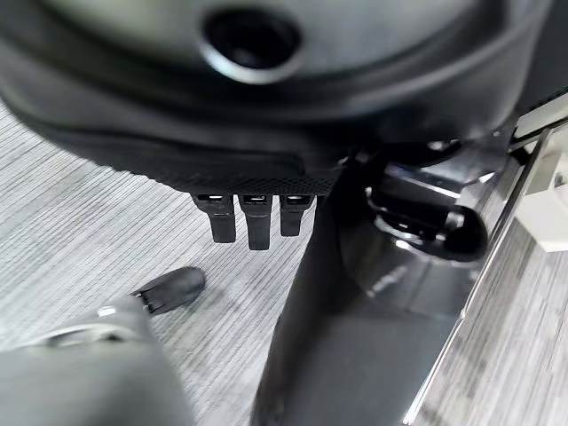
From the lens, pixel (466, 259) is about 3 inches away.
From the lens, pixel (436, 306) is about 3 inches away.
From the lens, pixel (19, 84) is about 2 inches away.
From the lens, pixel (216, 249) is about 23 inches away.
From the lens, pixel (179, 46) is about 2 inches away.
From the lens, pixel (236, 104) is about 2 inches away.
